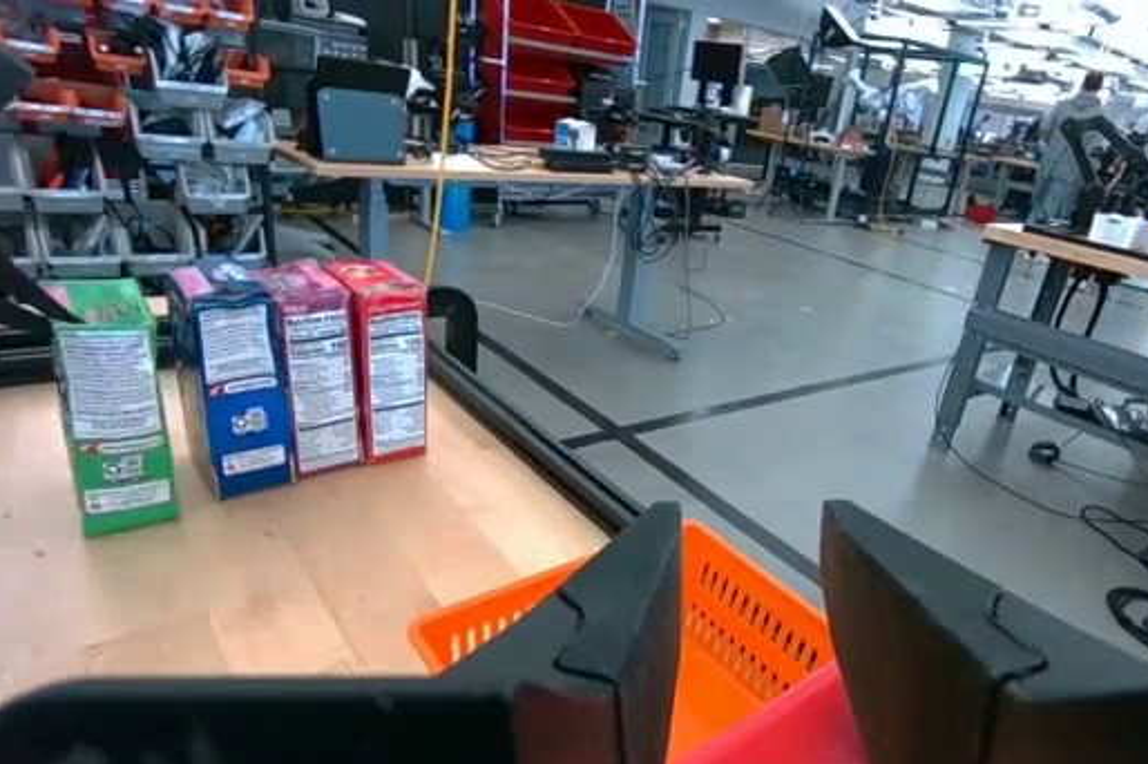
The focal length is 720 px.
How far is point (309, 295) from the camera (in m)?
0.417
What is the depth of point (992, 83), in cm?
531.5
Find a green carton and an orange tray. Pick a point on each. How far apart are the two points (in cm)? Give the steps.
Green carton: at (106, 347), depth: about 34.7 cm
Orange tray: at (756, 644), depth: about 34.1 cm
Gap in the image plane: about 34.5 cm
Depth gap = 34.7 - 34.1 = 0.6 cm
Total distance = sqrt(gap in the image plane^2 + depth gap^2) = sqrt(34.5^2 + 0.6^2) = 34.5 cm
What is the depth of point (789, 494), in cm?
222.4
